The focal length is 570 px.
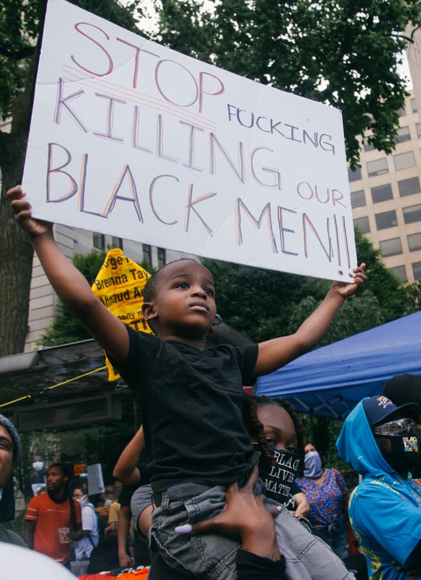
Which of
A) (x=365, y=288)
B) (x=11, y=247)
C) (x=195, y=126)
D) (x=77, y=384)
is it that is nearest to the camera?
(x=195, y=126)

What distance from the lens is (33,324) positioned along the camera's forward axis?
65.1 feet

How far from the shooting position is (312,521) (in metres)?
5.35

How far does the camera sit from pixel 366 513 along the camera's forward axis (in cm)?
265

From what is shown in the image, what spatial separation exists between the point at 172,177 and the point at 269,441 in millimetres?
1037

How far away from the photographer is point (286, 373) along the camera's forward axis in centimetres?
596

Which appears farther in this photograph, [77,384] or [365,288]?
[365,288]

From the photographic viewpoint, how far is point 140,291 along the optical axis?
5422 mm

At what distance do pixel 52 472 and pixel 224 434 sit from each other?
18.2ft

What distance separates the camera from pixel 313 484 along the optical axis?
18.3 feet

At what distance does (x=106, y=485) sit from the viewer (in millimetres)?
11758

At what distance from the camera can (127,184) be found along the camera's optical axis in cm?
206

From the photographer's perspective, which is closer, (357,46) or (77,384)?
(77,384)

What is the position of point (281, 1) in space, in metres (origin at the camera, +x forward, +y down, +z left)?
(11.68, -5.88, -1.45)

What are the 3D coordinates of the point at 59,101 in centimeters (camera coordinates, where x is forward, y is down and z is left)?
(203, -67, 54)

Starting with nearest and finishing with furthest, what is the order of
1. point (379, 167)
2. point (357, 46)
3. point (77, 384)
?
point (77, 384) → point (357, 46) → point (379, 167)

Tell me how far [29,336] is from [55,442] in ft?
30.5

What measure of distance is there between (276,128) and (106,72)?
0.80 m

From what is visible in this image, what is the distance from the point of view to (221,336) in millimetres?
5148

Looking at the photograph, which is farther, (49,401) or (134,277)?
(49,401)

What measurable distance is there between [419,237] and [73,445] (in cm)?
5151

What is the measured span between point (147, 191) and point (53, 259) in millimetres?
543

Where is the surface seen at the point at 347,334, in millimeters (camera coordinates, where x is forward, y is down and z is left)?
(17984, 1411, -4312)
